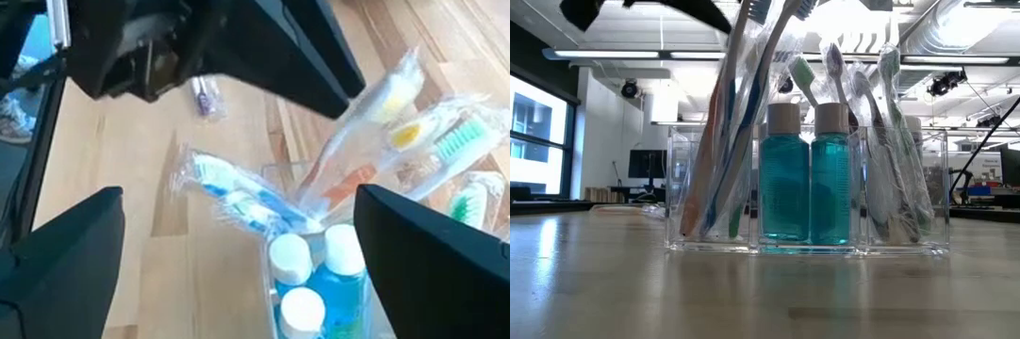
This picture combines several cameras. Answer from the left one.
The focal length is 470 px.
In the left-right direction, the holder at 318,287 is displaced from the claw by 5.4 cm right.
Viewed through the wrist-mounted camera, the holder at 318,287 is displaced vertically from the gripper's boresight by 12.4 cm down.
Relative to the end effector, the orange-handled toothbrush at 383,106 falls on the right.
